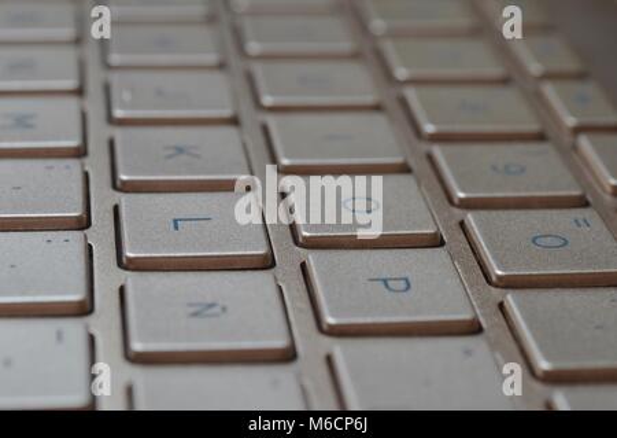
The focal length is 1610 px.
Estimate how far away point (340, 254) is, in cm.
15.9
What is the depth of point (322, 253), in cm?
15.9
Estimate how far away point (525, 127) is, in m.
0.189
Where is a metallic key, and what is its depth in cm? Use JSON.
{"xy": [420, 375], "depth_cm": 14.4}
